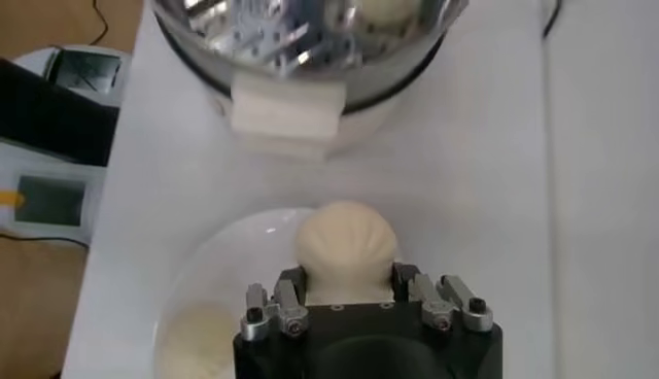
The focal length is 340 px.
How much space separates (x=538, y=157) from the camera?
494 mm

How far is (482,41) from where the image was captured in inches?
20.11

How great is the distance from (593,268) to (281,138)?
391 millimetres

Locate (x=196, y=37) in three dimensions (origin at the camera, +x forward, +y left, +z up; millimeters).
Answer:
(234, 95, 110)

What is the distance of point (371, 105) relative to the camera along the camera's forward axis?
310 mm

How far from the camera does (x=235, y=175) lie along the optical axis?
438mm

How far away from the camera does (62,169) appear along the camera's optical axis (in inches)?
34.80

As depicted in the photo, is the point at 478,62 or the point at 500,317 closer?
the point at 500,317

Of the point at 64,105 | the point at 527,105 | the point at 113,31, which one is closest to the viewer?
the point at 527,105

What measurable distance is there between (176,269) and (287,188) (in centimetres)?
16.6

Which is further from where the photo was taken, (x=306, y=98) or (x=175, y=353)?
(x=175, y=353)

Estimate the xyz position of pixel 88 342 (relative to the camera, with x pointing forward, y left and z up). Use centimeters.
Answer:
(37.8, 27.5, -16.5)

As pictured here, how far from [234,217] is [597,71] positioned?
0.490 meters

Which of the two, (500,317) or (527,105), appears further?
(527,105)

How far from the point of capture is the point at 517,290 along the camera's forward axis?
1.491 ft

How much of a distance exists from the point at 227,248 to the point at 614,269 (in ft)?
1.422

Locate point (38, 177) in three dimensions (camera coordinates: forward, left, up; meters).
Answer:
(0.873, 0.764, 0.048)

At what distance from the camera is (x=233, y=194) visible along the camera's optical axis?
43.3 centimetres

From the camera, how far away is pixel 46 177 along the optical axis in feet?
2.873

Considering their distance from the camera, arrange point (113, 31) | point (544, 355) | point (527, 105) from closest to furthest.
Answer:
point (544, 355) → point (527, 105) → point (113, 31)

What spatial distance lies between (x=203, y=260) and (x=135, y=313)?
0.100 meters

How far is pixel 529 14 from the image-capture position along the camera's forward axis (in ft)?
1.710

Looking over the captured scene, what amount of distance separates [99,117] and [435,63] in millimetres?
861
